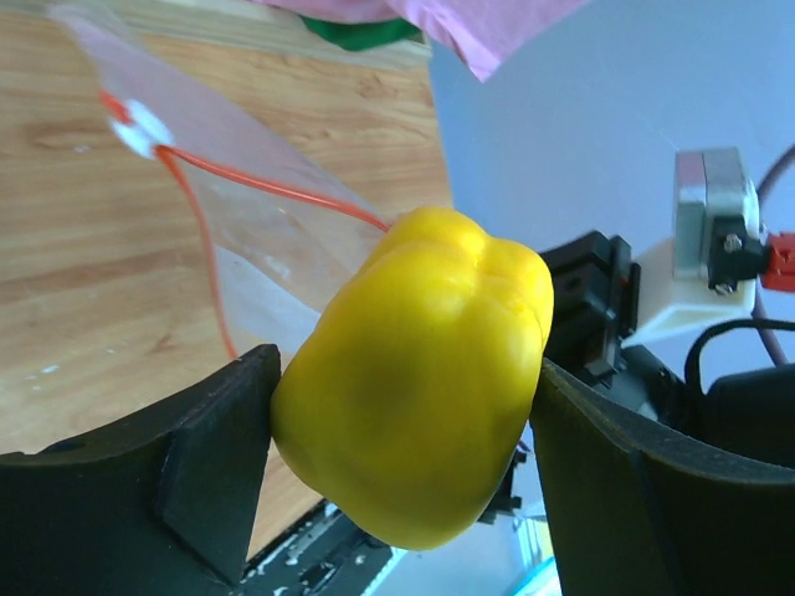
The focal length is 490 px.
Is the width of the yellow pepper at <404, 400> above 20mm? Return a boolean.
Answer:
true
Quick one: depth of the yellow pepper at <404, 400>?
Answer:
It's about 117mm away.
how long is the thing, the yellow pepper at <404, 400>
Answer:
87mm or so.
